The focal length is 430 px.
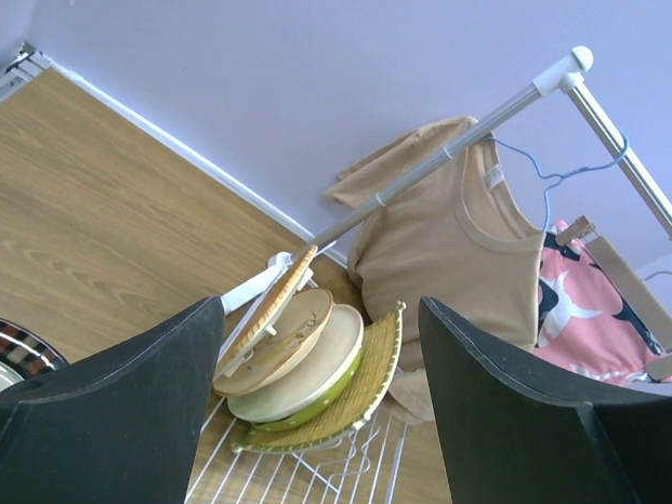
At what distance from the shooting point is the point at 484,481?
0.285ft

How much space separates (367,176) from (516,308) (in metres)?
0.38

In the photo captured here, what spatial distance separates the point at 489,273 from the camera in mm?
596

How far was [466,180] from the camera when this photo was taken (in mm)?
665

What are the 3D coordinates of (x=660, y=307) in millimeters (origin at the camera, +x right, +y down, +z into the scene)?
(392, 67, 504)

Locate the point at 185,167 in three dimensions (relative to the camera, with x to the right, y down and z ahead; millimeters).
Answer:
(-274, -155, 772)

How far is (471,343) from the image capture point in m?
0.10

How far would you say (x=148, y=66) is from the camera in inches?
27.53

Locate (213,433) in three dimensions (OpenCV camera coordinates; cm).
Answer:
(-15.8, 23.4, 54.2)

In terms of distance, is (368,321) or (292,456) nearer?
(292,456)

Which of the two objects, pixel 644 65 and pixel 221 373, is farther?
pixel 644 65

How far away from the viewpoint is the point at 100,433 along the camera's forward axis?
0.07 metres

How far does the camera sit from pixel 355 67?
2.236ft

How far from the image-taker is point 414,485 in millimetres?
769

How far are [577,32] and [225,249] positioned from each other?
64.5 cm

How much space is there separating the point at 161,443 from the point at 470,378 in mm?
74

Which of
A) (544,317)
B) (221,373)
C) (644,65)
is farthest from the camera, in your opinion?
(644,65)

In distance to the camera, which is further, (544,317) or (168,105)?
(168,105)

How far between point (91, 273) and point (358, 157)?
486 mm

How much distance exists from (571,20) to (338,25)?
34.0 centimetres

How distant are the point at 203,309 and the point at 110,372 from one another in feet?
0.16

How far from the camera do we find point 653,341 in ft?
1.61

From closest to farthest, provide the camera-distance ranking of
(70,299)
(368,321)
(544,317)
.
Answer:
(70,299) < (544,317) < (368,321)
